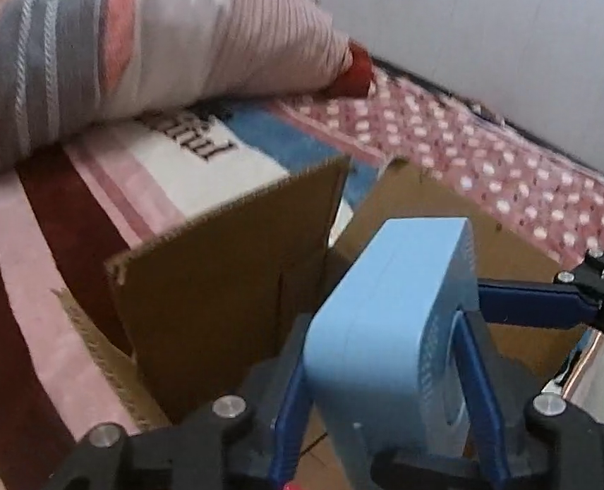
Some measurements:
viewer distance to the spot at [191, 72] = 52.7 centimetres
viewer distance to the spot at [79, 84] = 43.2 centimetres
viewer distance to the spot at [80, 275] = 36.0 centimetres
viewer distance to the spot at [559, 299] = 13.9 centimetres
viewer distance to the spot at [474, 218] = 22.4 centimetres
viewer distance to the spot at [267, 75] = 59.4 centimetres
